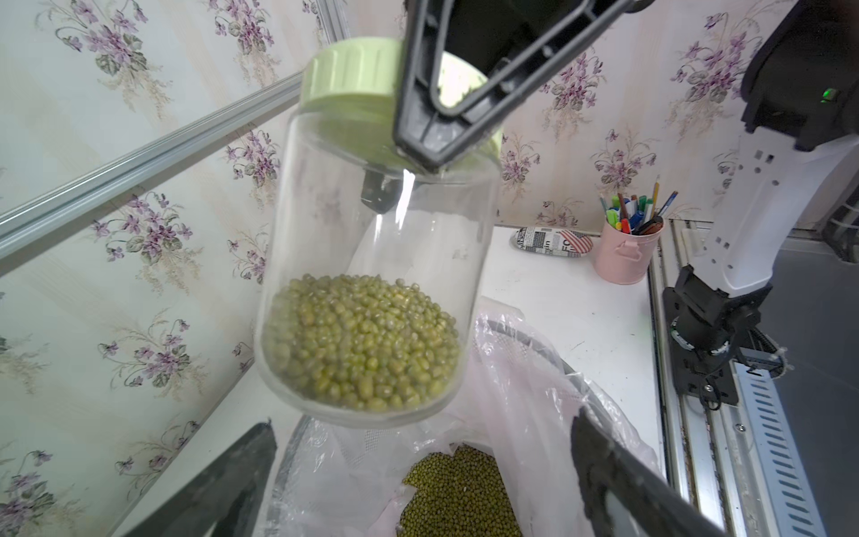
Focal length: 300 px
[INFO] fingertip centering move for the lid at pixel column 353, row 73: left by 0.019 m; up by 0.094 m
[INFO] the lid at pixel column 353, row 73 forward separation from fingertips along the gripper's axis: 0.030 m
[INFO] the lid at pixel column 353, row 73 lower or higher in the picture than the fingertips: higher
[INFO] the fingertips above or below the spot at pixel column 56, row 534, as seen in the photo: above
